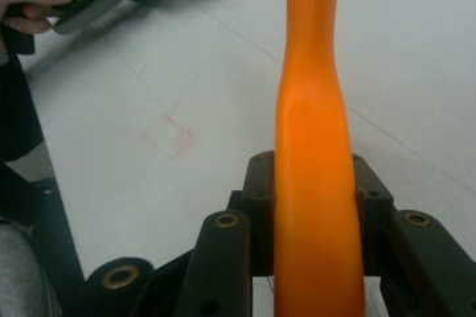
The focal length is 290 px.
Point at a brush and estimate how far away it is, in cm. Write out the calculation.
Position in the image: (314, 185)
Opposite edges: (274, 158), (353, 158)
Size in the image = 353 - 274 = 79 px
Physical size: about 2.4 cm
Depth = focal length * physical size / size in the image = 290 * 2.4 / 79 = 8.8 cm
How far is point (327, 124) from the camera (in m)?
0.090
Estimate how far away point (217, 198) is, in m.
0.182
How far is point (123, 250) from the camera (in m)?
0.188
